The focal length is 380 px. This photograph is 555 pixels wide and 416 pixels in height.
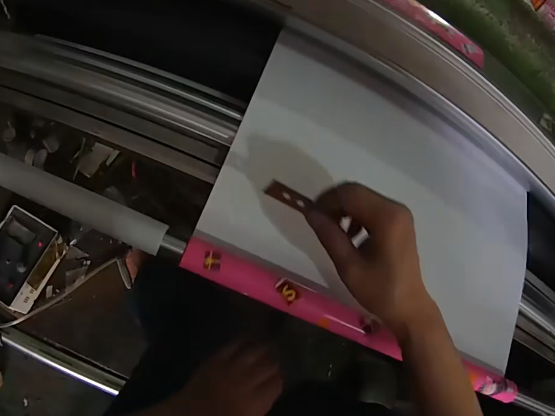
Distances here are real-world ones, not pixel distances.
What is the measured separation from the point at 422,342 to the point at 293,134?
0.25m

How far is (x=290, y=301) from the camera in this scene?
12.57 inches

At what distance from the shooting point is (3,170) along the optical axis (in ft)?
0.92

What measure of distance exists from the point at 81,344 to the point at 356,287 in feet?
2.57

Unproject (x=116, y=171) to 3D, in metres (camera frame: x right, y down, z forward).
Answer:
(-0.430, -0.106, 0.948)

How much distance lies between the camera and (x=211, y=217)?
0.35 meters

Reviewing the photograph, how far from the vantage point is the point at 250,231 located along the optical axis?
1.157 feet

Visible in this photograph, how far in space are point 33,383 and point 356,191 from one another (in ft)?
3.38

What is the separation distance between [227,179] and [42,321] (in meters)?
0.72

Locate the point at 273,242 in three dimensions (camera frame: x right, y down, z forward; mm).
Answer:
(-3, 32, 356)

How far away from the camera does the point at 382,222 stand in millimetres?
263

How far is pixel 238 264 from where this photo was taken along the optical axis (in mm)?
329

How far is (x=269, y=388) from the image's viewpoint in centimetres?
33.7

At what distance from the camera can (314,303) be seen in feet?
1.08

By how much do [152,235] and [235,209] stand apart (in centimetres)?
8.7

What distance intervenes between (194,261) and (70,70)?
0.885 feet

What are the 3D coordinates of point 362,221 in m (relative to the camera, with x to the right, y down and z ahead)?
(0.063, 0.009, 0.271)

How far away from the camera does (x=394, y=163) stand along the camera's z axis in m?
0.46
